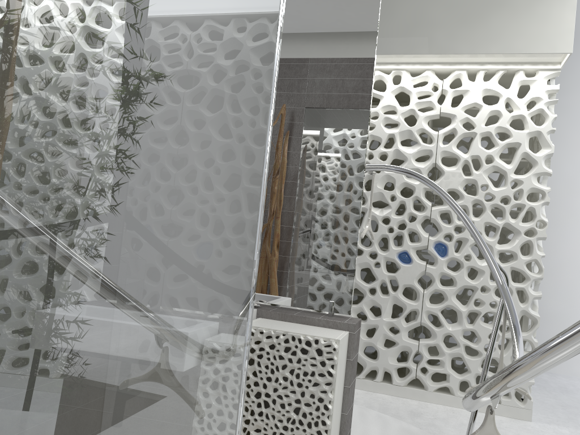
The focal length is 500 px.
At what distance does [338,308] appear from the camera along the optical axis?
2.66m

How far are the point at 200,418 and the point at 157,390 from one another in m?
0.18

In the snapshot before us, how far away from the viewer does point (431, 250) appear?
4.70 m

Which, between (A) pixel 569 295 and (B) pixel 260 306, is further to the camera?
(A) pixel 569 295

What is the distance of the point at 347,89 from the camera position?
271 cm

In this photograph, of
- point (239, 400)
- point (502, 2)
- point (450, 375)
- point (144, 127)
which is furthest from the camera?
point (450, 375)

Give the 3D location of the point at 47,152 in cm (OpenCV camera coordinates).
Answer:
(-23, -6, 48)

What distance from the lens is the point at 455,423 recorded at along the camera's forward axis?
13.5 ft

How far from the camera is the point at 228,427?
3.27 feet

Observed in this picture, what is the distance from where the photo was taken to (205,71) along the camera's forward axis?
78 cm

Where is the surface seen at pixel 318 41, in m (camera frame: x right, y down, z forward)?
(0.16, -0.97, 2.78)

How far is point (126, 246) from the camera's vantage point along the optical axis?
62 centimetres

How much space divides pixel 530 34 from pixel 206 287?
431 centimetres

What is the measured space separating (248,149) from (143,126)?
1.17ft

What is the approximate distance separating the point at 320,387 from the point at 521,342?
135cm

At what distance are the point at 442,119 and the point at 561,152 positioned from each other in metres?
2.21

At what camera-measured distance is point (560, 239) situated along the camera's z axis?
6.43 metres

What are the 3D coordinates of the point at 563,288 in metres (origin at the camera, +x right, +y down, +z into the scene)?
(3.48, 0.90, 6.39)

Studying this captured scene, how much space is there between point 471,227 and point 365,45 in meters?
1.61

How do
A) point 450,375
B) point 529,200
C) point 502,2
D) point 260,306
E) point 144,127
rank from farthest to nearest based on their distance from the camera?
point 529,200, point 450,375, point 502,2, point 260,306, point 144,127

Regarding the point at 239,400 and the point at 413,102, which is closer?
the point at 239,400

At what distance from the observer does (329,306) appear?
266 centimetres

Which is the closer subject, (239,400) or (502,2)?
(239,400)
